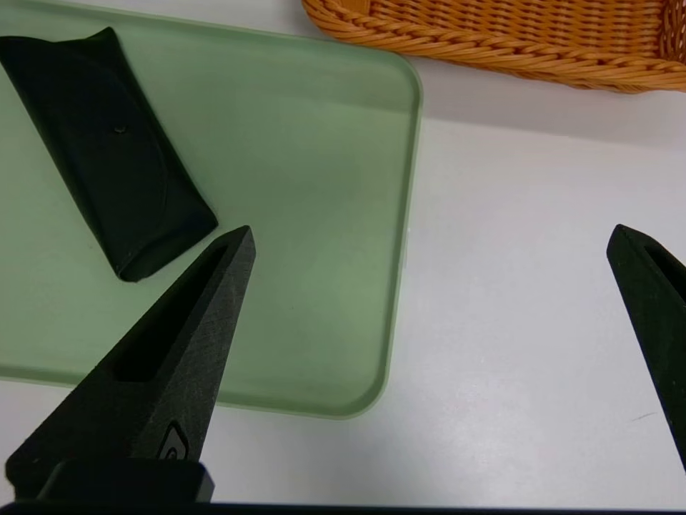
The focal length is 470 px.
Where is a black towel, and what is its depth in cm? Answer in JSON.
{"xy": [106, 151], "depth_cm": 30.5}
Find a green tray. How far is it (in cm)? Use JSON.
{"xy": [329, 215], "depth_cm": 34.7}
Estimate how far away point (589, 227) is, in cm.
35.8
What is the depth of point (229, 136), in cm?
34.6
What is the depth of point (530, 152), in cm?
35.9
